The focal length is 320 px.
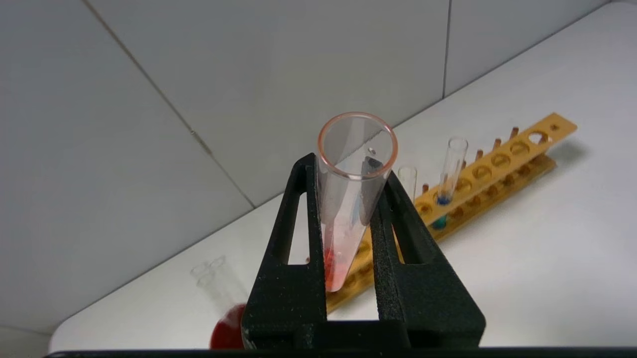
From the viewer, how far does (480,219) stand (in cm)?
45.0

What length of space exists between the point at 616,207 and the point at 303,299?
0.525m

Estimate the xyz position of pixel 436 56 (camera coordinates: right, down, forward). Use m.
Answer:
(0.193, -0.191, 0.509)

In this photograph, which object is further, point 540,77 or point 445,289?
point 540,77

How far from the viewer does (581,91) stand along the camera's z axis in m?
0.528

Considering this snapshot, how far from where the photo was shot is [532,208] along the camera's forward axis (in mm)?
441

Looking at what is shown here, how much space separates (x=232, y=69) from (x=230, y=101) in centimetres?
4.2

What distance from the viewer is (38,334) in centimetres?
54.4

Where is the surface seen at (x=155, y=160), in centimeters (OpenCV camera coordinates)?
(-20.8, -2.1, 41.6)

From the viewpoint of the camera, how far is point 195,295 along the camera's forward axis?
500 mm

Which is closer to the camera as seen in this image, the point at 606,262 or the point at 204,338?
the point at 606,262

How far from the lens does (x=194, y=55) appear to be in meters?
0.350

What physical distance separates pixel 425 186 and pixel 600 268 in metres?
0.224

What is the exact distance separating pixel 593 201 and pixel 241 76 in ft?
1.609

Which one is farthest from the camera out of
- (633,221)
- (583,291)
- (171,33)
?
(633,221)

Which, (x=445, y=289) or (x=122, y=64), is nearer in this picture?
(x=445, y=289)

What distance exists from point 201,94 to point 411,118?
37.2 cm

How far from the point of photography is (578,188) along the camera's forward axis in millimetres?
441

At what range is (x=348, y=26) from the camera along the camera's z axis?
40.4 cm

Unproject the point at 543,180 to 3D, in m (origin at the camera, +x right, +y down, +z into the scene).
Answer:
(0.329, 0.006, 0.458)

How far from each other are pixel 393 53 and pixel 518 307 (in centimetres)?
37.0

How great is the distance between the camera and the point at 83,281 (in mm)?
505

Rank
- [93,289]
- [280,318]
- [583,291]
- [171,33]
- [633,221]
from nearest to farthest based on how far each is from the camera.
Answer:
[280,318]
[171,33]
[583,291]
[633,221]
[93,289]
